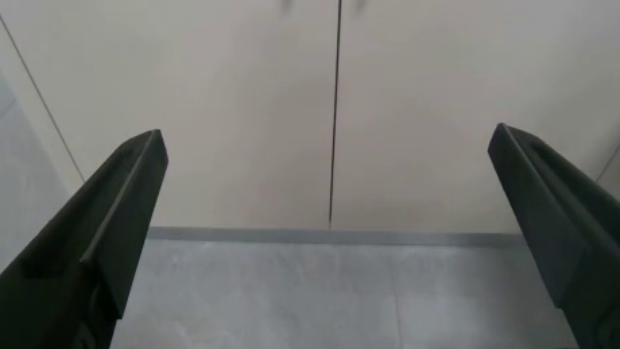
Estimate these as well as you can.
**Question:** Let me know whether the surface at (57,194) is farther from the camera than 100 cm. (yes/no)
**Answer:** no

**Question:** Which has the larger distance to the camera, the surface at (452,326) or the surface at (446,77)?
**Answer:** surface at (452,326)

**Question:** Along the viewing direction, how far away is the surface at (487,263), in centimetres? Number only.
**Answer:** 87.2

